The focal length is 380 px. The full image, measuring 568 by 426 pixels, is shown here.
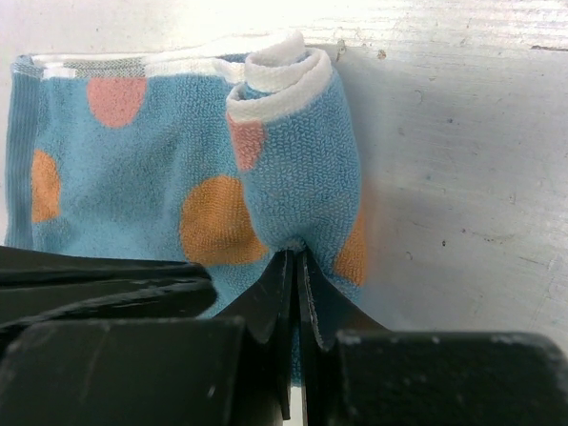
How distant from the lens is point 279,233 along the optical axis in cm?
12.6

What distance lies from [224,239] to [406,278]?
75 mm

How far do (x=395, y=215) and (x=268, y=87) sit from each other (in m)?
0.063

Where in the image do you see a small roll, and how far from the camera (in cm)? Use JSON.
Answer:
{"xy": [292, 159], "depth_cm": 11.5}

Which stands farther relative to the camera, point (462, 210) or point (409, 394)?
point (462, 210)

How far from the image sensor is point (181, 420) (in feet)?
0.096

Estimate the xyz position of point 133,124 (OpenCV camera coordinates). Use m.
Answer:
(-0.070, -0.042, 0.178)

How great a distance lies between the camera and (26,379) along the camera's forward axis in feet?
0.104

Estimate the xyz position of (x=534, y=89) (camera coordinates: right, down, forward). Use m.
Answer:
(0.071, -0.035, 0.102)

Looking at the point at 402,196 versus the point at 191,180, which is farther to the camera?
the point at 191,180

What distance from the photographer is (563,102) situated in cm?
9.9

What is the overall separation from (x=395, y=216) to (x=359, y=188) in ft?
0.060

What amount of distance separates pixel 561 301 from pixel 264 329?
10.0 cm

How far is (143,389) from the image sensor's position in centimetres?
3.1

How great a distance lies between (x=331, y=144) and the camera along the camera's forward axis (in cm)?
11.8

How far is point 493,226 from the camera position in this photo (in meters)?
0.118

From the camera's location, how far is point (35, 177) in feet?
0.737

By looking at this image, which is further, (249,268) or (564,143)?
(249,268)
